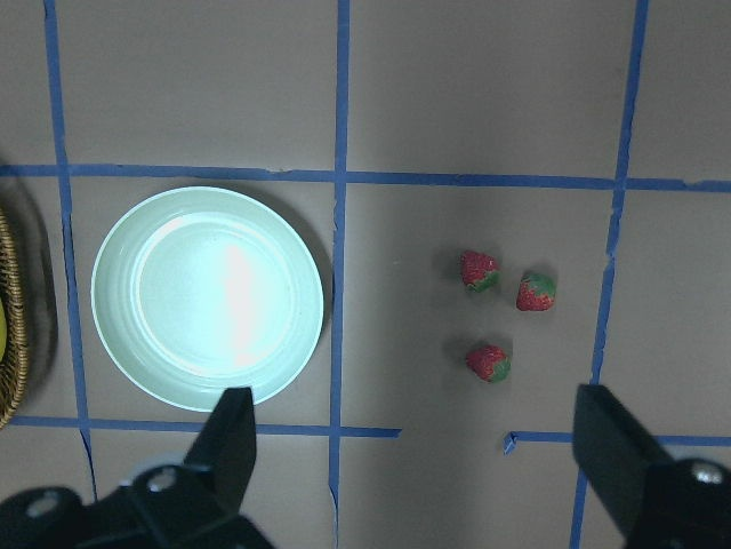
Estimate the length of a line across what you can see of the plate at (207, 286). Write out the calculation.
Actual size ≈ 19.7 cm
Edge pixels: (94, 314), (318, 279)
Size in the image = √((318 - 94)² + (314 - 279)²) = 227 px
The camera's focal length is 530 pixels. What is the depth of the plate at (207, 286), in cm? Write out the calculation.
Depth = focal length · actual size / size in the image = 530 · 19.7 / 227 = 46.0 cm
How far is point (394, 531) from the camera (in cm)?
52.4
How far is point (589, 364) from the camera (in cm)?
48.7
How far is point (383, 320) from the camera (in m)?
0.479
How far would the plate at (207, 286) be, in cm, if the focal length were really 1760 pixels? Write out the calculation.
Depth = focal length · actual size / size in the image = 1760 · 19.7 / 227 = 152.7 cm
